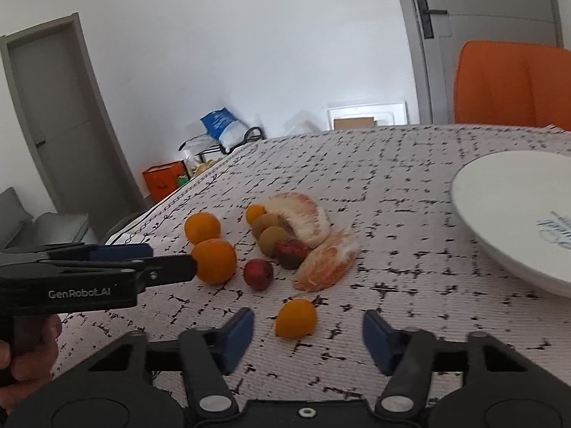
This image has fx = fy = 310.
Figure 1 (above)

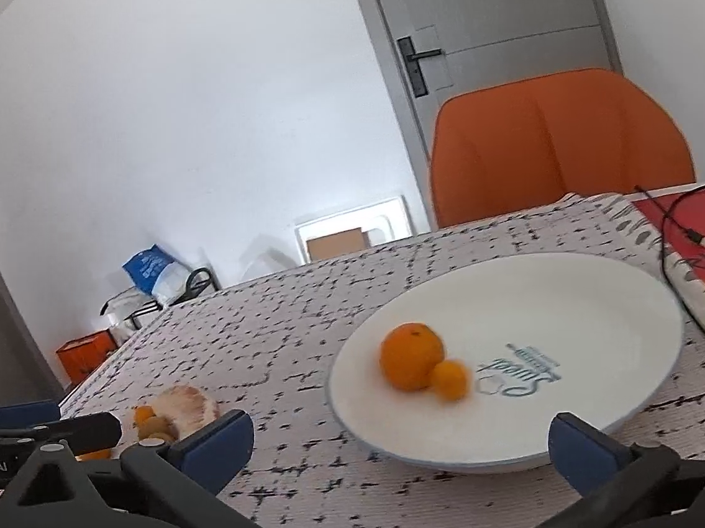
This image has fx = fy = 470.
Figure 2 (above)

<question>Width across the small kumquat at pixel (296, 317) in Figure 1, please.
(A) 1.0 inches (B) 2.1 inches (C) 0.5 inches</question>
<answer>(A) 1.0 inches</answer>
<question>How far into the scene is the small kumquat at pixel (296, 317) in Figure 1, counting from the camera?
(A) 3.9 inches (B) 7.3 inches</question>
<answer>(B) 7.3 inches</answer>
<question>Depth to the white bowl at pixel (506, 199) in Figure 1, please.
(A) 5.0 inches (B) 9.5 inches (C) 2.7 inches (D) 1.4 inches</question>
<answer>(B) 9.5 inches</answer>
